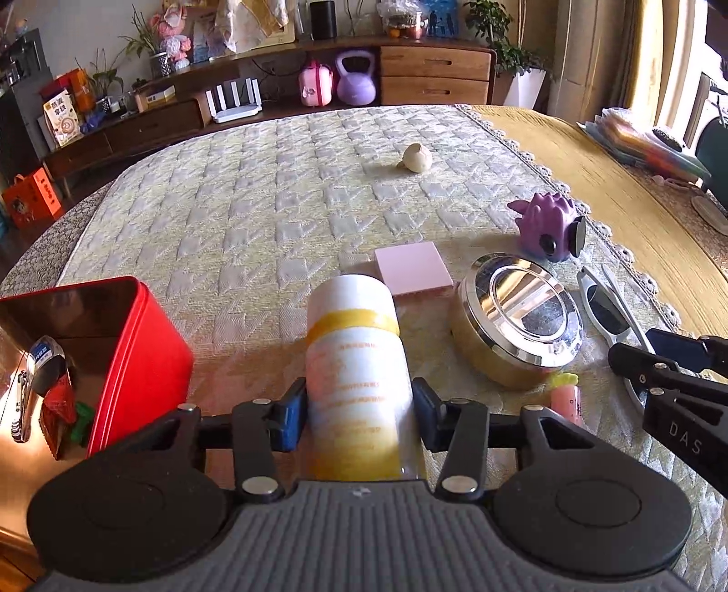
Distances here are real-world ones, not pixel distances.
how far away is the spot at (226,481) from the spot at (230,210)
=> From the spot at (230,210) to the spot at (226,481) it is 23.4 centimetres.
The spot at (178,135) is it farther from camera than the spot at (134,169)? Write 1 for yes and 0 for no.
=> 1
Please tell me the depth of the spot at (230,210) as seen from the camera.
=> Looking through the camera, the spot at (230,210) is about 28.9 centimetres away.
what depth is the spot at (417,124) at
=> The spot at (417,124) sits 40.2 centimetres from the camera.
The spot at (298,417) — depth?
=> The camera is separated from the spot at (298,417) by 11.0 centimetres.
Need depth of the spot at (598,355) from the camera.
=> Looking through the camera, the spot at (598,355) is about 17.4 centimetres away.
